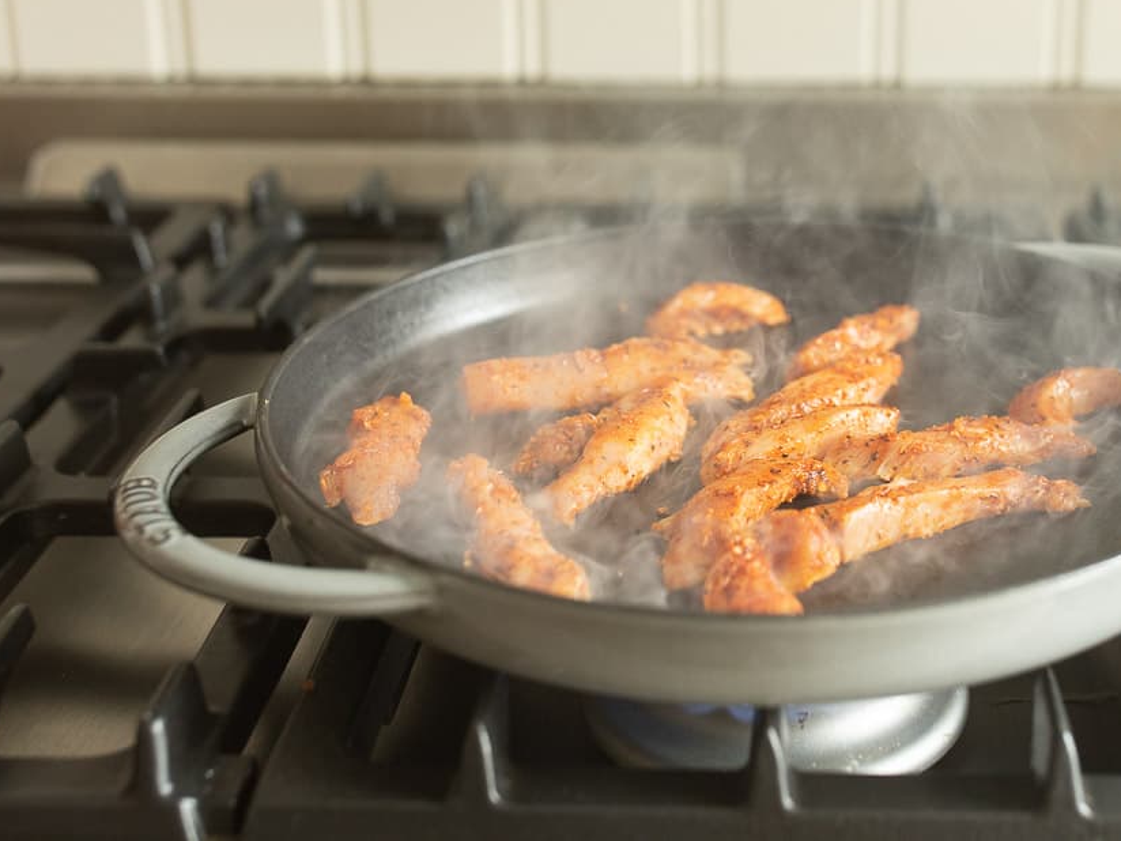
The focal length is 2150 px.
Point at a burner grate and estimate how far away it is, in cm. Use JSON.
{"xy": [558, 780], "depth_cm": 59.5}
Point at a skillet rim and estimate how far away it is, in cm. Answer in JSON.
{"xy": [680, 617], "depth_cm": 55.7}
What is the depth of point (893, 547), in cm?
67.4
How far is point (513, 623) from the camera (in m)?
0.57
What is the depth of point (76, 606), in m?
0.70
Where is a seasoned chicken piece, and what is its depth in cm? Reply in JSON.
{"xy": [867, 532], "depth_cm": 65.7}
